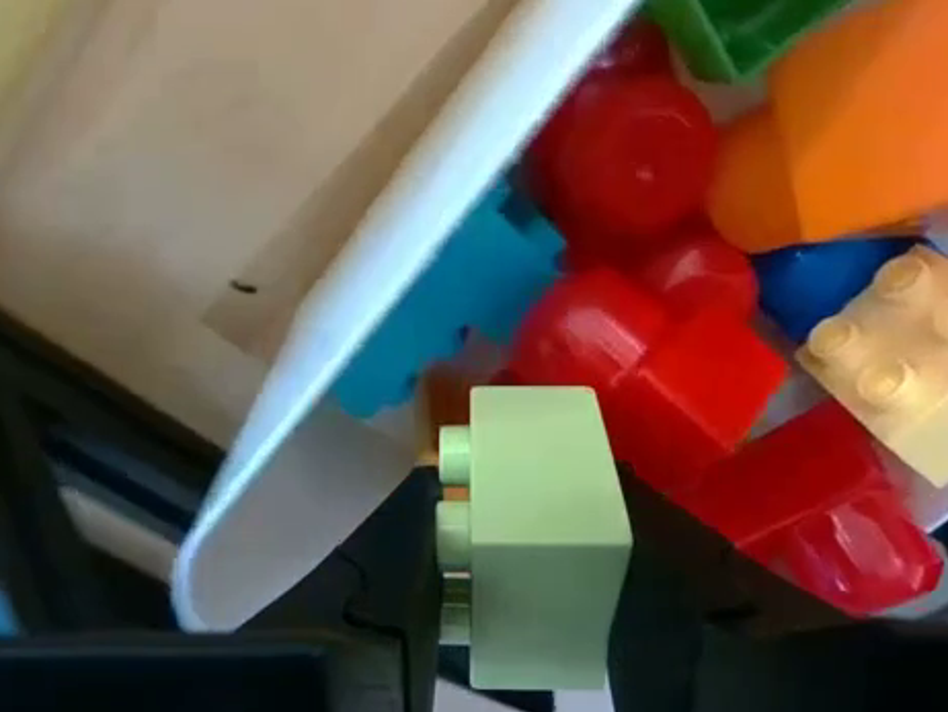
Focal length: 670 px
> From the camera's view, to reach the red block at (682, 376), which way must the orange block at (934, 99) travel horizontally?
left
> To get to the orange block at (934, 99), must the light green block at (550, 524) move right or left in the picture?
right
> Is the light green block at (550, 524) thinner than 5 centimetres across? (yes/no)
yes
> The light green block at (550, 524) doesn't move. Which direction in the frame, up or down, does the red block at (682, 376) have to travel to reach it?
down
